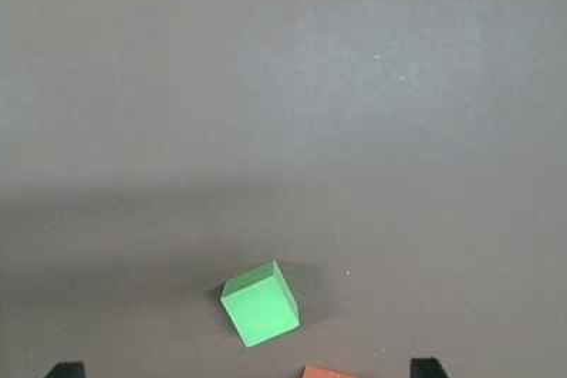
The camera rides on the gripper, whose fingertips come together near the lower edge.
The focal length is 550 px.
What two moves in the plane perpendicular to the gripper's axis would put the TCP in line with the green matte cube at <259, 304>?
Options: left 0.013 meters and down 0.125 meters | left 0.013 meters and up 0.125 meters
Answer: left 0.013 meters and down 0.125 meters
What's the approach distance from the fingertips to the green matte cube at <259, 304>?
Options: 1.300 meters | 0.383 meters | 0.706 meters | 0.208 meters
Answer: 0.383 meters
